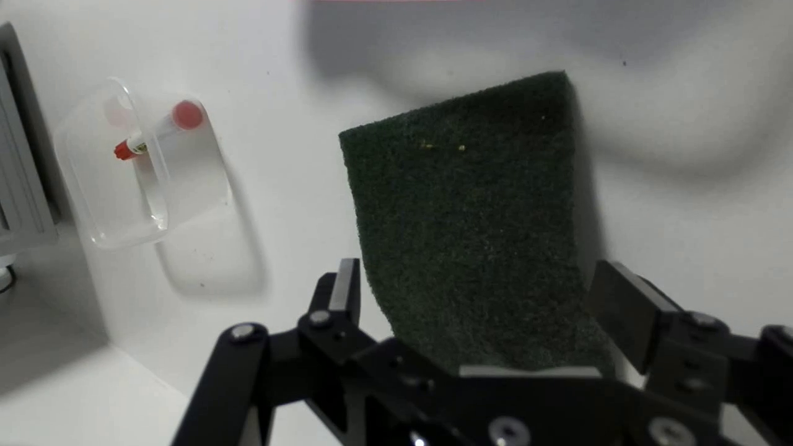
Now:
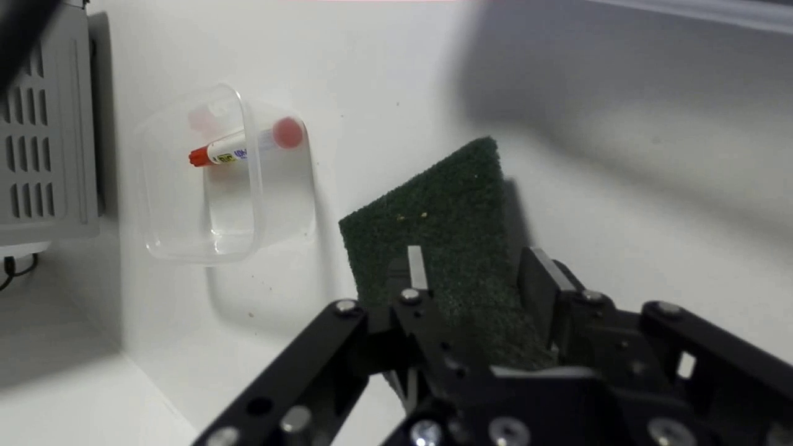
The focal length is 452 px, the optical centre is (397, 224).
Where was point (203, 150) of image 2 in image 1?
[124, 143]
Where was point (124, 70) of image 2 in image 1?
[41, 79]
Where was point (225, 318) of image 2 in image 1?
[184, 293]
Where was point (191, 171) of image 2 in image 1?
[121, 165]
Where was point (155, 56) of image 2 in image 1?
[64, 60]
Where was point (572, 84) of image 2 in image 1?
[390, 34]
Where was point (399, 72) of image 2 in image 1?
[264, 43]
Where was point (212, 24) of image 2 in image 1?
[105, 22]
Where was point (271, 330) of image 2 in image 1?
[223, 295]
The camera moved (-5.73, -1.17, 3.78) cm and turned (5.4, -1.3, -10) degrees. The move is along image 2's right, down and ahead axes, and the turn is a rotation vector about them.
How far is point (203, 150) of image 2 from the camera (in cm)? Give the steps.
Same point in image 1: (124, 143)
Lens distortion: small
Without the rotation = (124, 143) rotated by (-5.4, 1.3, 10) degrees = (156, 143)
Shift in x = 156 - 203 = -47 px
Pixels from centre = 156 - 397 = -241 px
Depth = (focal length · move right - pixels from centre · move ahead) / shift = (452 · (-5.73) - (-241) · 3.78) / (-47) = (-2589.96 - (-910.98)) / (-47) = -1678.98 / (-47) = 35.7 cm
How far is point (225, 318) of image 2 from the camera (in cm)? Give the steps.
Same point in image 1: (184, 293)
Lens distortion: small
Without the rotation = (184, 293) rotated by (-5.4, 1.3, 10) degrees = (181, 298)
Shift in x = 181 - 225 = -44 px
Pixels from centre = 181 - 397 = -216 px
Depth = (focal length · move right - pixels from centre · move ahead) / shift = (452 · (-5.73) - (-216) · 3.78) / (-44) = (-2589.96 - (-816.48)) / (-44) = -1773.48 / (-44) = 40.3 cm
